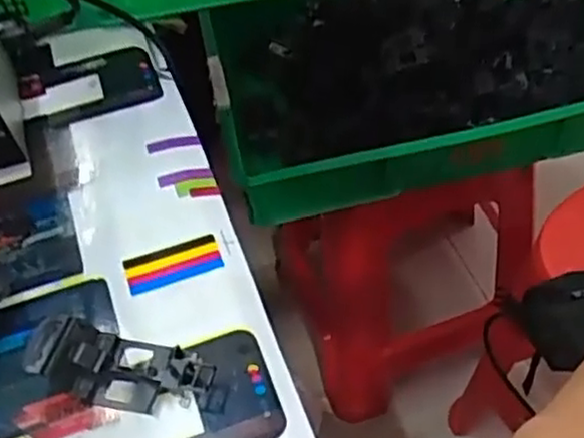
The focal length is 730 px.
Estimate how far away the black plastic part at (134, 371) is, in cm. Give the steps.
Edges: (27, 344), (220, 401)
Actual size ≈ 11.9 cm
Size in pixels = √((220 - 27)² + (401 - 344)²) = 201 px
Distance from the camera = focal length · actual size / size in pixels = 730 · 11.9 / 201 = 43.2 cm
